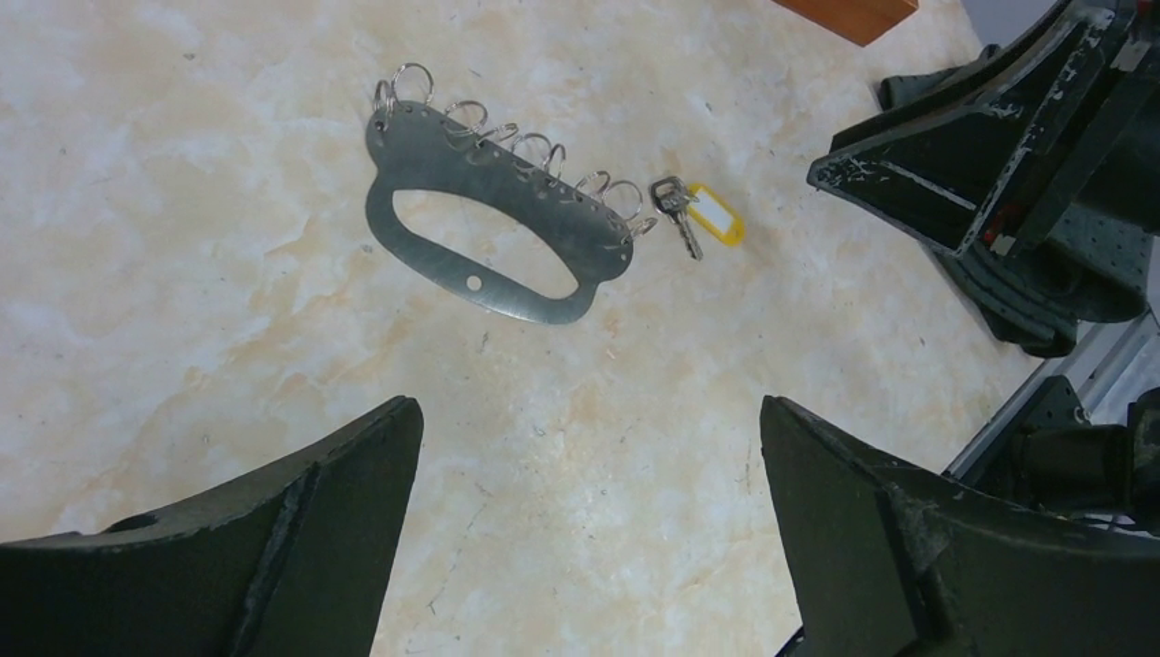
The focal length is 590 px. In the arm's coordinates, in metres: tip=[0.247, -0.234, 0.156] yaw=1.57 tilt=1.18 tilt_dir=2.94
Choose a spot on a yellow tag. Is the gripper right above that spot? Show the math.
Yellow tag: pixel (710, 211)
Going straight down, the gripper lands at: (454, 442)
Error right in the picture ≈ 0.150 m
Error up in the picture ≈ 0.146 m
Picture right, in the arm's axes = (cos(yaw), sin(yaw)) = (cos(1.57), sin(1.57)) = (0.001, 1.000)
Picture up, in the arm's axes = (-sin(yaw), cos(yaw)) = (-1.000, 0.001)
Move = error right * picture right + error up * picture up = 0.150 * (0.001, 1.000) + 0.146 * (-1.000, 0.001) = (-0.146, 0.150) m
New position = tip + move = (0.247, -0.234) + (-0.146, 0.150) = (0.101, -0.084) m
Length of the move = sqrt((-0.146)^2 + 0.150^2) = 0.209 m
Lined up (within 0.02 m)? 0.209 >= 0.02, so no
